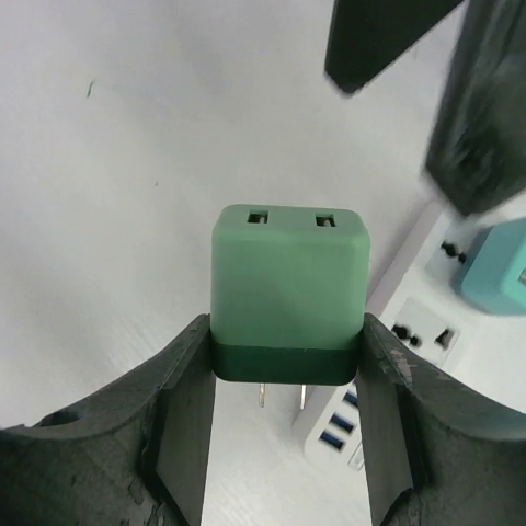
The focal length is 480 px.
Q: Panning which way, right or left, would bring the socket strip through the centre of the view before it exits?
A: Right.
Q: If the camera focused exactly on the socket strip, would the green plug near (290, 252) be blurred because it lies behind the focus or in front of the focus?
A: In front of the focus.
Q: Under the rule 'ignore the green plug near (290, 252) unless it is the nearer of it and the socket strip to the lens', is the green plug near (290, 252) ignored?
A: No.
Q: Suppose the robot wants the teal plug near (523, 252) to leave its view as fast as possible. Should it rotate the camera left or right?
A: Left.
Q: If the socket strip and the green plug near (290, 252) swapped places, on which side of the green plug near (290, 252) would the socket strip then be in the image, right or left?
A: Left.
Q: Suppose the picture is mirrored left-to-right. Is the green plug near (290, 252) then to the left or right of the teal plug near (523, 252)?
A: Right.
